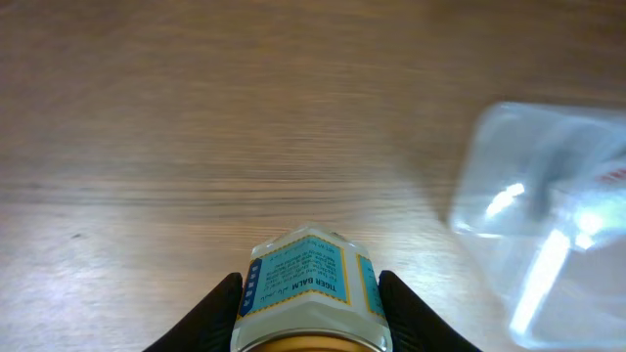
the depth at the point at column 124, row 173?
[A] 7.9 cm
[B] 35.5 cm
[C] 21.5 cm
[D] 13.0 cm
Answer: [C] 21.5 cm
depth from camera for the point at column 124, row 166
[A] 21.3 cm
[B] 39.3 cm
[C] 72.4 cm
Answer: [A] 21.3 cm
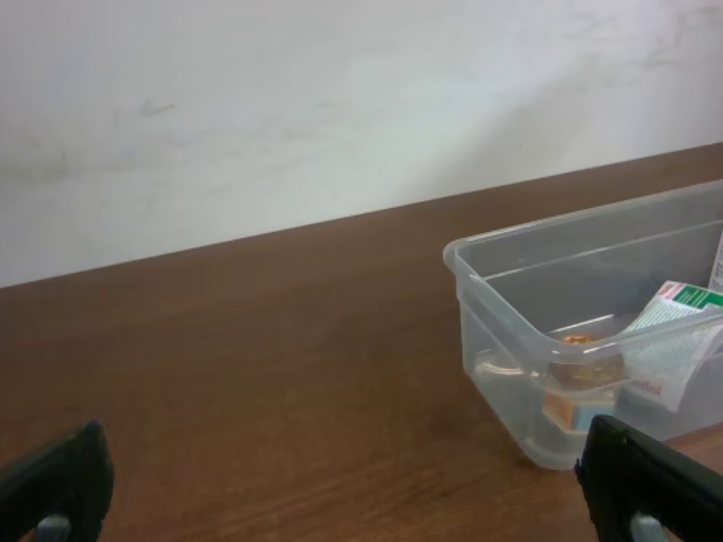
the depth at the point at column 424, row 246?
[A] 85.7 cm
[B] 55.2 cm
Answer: [B] 55.2 cm
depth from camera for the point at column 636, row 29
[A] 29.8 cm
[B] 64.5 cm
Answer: [B] 64.5 cm
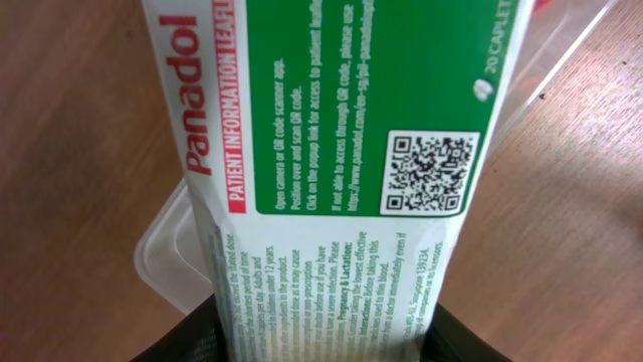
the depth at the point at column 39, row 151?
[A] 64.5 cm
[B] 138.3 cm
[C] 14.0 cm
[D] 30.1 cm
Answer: [D] 30.1 cm
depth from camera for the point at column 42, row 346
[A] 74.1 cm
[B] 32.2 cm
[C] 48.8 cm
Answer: [B] 32.2 cm
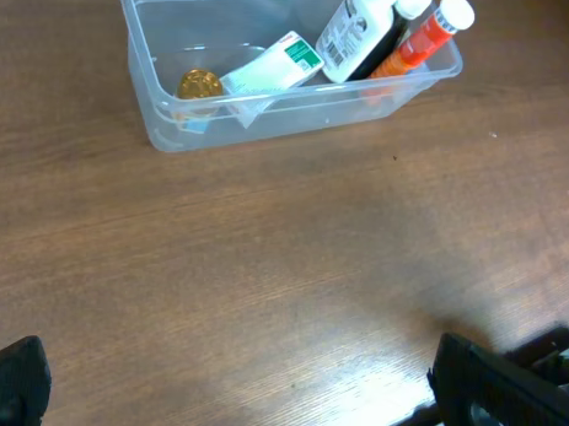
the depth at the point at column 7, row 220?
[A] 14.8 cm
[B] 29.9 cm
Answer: [B] 29.9 cm
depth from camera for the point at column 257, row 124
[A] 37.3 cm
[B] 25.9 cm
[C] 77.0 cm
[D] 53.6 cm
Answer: [A] 37.3 cm
